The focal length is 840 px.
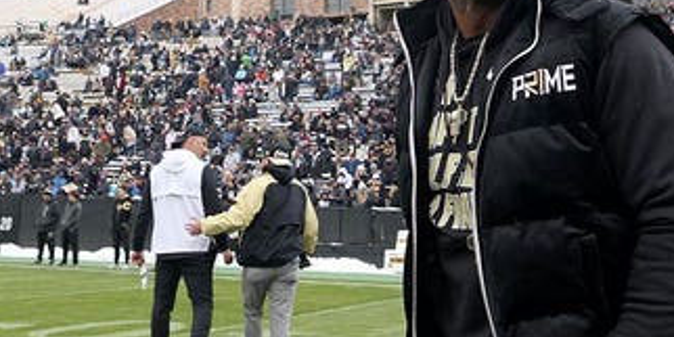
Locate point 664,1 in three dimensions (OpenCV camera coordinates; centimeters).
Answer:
(1399, -726, 3893)

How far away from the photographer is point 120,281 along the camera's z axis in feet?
52.8

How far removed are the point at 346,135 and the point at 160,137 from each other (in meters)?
6.73

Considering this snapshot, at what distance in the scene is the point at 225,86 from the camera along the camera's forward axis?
1345 inches

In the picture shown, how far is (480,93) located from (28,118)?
3311 centimetres

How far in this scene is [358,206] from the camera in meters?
21.8

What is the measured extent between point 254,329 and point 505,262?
5.49m

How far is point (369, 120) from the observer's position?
1101 inches

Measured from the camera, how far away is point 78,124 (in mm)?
31039

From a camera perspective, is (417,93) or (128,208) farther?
(128,208)

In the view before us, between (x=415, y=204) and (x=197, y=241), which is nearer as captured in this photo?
(x=415, y=204)

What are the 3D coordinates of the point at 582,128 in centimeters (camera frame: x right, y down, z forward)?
(51, -8, 187)

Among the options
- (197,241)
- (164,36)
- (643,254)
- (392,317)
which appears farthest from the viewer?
(164,36)

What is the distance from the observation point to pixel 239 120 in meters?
29.6

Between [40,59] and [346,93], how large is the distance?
62.6 feet

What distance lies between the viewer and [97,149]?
90.8 ft

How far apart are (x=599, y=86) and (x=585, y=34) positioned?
0.42ft

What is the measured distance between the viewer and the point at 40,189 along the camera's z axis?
2452 centimetres

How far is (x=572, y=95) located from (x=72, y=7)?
5861cm

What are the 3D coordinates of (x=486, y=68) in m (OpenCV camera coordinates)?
(0.35, -0.24, 2.10)

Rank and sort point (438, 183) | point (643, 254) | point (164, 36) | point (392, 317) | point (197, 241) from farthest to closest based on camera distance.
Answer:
point (164, 36), point (392, 317), point (197, 241), point (438, 183), point (643, 254)

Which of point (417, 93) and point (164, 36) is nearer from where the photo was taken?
point (417, 93)

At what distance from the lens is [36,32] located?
48349 mm
